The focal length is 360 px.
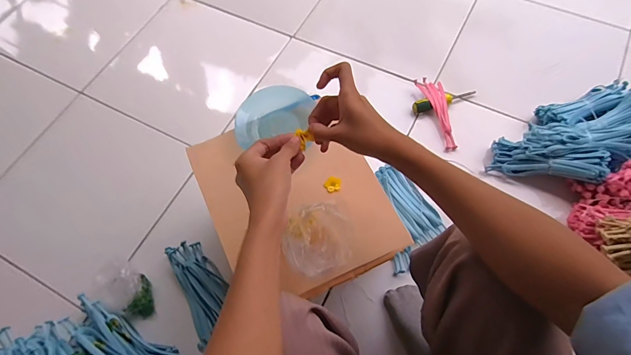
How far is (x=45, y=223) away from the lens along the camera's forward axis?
784 millimetres

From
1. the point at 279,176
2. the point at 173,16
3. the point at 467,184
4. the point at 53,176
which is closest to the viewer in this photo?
the point at 467,184

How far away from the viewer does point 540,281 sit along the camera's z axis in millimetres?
279

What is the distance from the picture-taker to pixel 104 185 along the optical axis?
2.654 ft

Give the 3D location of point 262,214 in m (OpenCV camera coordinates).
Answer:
(-0.048, 0.035, 0.333)

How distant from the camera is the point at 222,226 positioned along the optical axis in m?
0.517

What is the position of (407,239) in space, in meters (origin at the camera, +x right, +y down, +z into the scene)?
(0.125, 0.083, 0.471)

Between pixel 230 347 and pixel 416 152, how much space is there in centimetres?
24.1

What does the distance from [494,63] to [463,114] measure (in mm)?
672

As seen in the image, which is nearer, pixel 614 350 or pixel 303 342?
pixel 614 350

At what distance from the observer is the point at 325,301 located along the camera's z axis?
672mm

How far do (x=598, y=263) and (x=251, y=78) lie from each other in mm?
838

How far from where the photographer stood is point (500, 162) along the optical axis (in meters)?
0.737

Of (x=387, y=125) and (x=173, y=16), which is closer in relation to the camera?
(x=387, y=125)

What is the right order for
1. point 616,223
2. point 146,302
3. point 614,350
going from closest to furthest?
point 614,350
point 616,223
point 146,302

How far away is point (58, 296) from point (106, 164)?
28.4 cm

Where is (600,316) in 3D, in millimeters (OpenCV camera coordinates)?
(187, 91, 222)

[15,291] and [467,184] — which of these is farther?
[15,291]

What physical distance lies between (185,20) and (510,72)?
1095 millimetres

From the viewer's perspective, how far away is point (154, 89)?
3.104ft

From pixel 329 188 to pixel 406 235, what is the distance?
12.7cm

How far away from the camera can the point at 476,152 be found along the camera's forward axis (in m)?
0.770

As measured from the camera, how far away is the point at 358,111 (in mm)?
380
